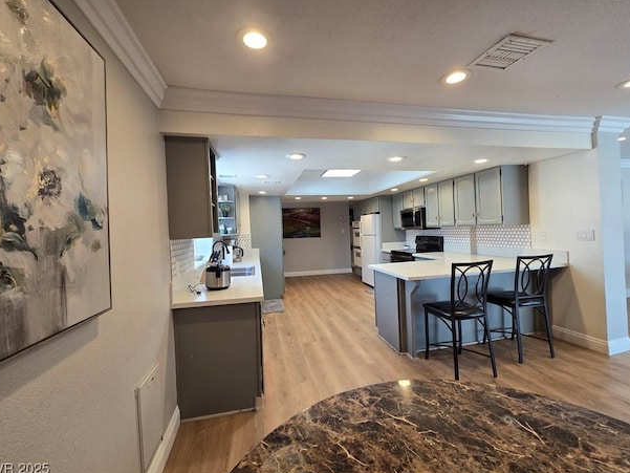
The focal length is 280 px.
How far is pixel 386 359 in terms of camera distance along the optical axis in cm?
285

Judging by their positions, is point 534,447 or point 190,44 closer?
point 534,447

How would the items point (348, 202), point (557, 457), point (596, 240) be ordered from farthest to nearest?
point (348, 202)
point (596, 240)
point (557, 457)

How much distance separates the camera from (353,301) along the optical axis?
5102 mm

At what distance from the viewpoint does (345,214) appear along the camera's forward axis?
827 centimetres

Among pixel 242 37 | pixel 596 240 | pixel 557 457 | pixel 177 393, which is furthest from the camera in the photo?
pixel 596 240

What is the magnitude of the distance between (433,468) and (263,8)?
5.38ft

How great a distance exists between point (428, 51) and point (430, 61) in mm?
97

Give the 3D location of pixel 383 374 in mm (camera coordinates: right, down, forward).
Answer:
(623, 1258, 2549)

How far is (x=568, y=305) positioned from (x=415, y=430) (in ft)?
11.2

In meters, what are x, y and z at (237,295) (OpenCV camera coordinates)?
(-0.57, 0.43, 2.08)

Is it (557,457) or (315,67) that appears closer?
(557,457)

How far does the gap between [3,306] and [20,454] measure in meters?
0.38

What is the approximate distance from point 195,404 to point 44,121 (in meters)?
1.96

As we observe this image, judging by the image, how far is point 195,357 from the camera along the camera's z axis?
2001 mm

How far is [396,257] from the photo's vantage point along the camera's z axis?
5.42m

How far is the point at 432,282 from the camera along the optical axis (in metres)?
2.96

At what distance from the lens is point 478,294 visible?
2821 millimetres

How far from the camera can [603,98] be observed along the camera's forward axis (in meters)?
2.11

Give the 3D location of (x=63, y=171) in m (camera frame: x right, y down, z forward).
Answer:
(-0.74, -0.19, 0.83)

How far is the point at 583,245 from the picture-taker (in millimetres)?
2869

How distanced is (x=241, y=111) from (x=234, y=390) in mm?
1991

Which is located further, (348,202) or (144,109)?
(348,202)
